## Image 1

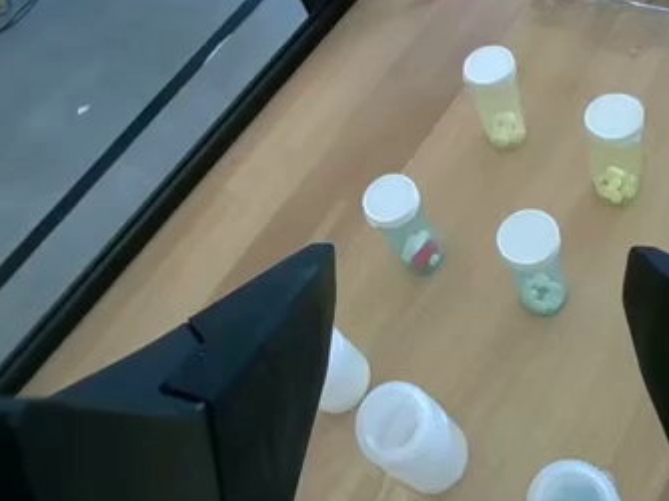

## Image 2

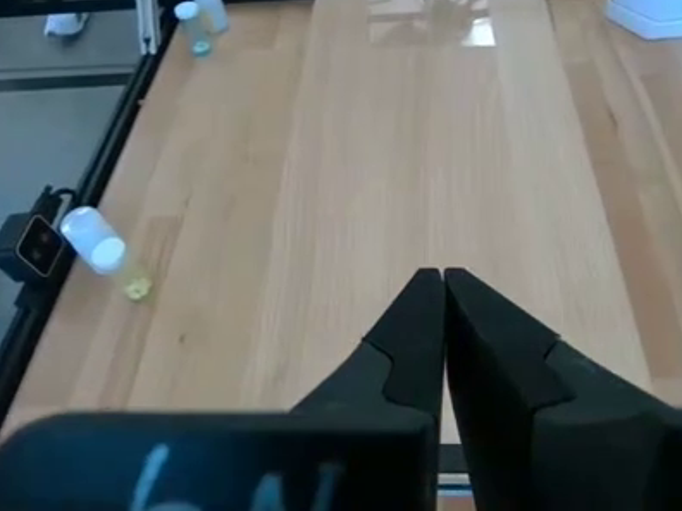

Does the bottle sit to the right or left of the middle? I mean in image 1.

Right.

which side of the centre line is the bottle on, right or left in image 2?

Left.

